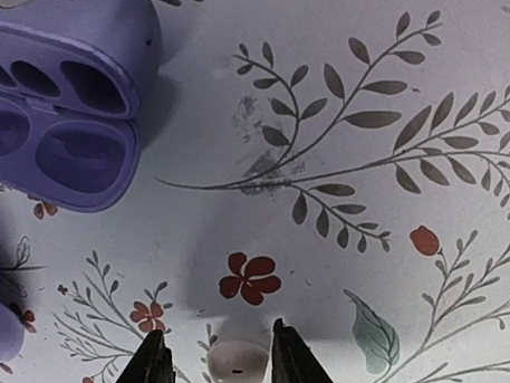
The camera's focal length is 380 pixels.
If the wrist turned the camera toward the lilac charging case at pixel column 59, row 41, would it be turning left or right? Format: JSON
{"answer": "left"}

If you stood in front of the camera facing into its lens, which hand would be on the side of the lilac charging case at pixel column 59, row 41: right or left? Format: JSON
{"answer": "right"}

